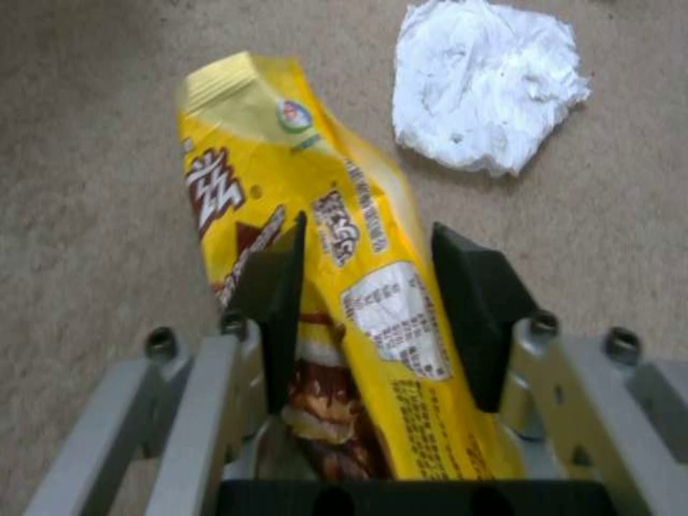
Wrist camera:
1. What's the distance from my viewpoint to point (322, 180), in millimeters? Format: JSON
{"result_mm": 124}
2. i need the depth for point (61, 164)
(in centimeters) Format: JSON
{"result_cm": 15.2}
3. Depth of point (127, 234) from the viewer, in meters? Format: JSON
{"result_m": 0.142}
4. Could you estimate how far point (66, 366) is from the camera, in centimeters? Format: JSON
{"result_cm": 11.7}
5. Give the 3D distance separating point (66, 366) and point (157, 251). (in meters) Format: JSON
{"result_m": 0.042}
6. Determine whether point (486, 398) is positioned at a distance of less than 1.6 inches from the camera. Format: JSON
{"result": false}
